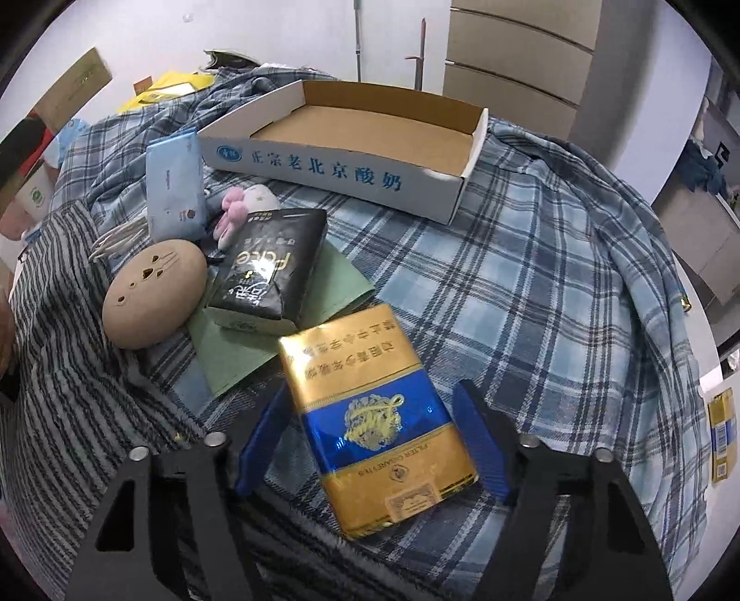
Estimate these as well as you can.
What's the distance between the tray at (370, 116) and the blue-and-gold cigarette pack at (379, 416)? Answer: Approximately 32.2 centimeters
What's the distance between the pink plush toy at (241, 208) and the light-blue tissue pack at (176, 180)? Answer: Approximately 5.9 centimeters
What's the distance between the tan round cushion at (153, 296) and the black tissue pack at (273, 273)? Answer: Approximately 7.7 centimeters
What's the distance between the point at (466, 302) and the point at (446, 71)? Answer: Approximately 112.2 centimeters
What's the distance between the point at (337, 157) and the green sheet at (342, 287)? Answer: Approximately 9.2 centimeters
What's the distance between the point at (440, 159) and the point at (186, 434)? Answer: Approximately 27.4 centimeters
